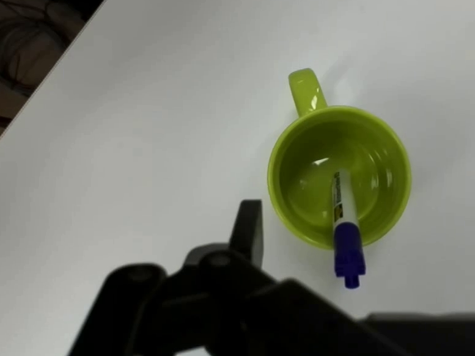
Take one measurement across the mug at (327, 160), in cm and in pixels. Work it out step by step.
Actual span ~ 8.4 cm
Opposite edges: (273, 148), (411, 180)
Apparent span = sqrt((411 - 273)**2 + (180 - 148)**2) = 142 px
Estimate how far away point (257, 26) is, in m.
0.371
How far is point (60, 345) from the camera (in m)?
0.357
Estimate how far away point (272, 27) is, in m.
0.371
